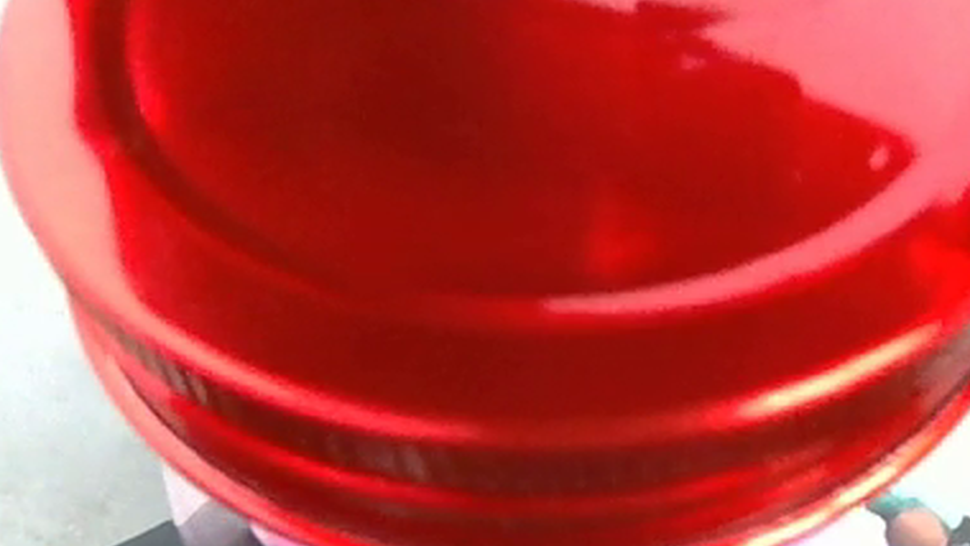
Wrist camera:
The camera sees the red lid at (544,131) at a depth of fifty-three millimetres.
